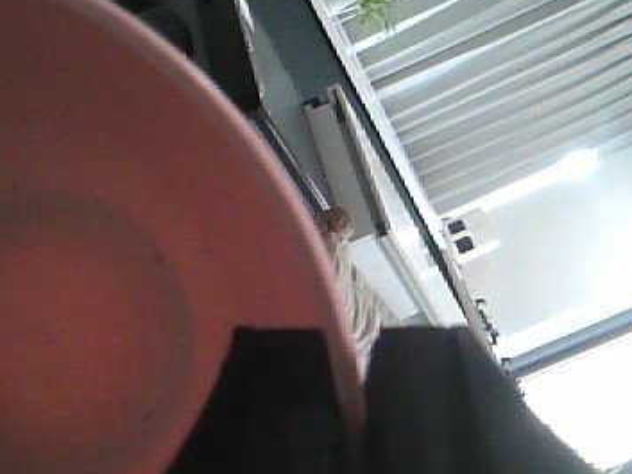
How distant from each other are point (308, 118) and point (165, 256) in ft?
7.94

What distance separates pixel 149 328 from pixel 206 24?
1.92 m

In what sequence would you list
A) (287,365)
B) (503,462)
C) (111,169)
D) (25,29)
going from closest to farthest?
(503,462) < (287,365) < (25,29) < (111,169)

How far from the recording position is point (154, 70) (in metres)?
0.14

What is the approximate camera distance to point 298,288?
0.480 ft

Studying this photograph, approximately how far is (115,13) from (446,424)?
2.95 inches

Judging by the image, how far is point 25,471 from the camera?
0.605 ft

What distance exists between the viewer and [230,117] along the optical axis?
13.4cm

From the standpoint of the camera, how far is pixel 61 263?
178mm

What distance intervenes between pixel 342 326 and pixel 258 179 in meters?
0.03

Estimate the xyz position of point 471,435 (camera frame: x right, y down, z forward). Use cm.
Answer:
(1.6, 2.1, 9.4)

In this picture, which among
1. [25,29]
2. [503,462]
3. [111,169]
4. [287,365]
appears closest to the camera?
[503,462]

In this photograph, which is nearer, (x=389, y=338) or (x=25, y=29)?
(x=389, y=338)

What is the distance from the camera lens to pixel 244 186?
5.67 inches

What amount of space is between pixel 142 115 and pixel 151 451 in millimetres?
69

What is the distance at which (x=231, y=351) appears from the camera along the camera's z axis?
11.3 centimetres

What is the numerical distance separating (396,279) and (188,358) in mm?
2307

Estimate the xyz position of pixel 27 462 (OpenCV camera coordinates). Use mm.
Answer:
(-58, 45, 185)

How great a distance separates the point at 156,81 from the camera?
0.454 feet

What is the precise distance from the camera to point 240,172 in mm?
141

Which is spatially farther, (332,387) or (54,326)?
(54,326)

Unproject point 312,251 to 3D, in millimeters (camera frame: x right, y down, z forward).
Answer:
(-1, 2, 135)

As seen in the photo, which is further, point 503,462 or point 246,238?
point 246,238
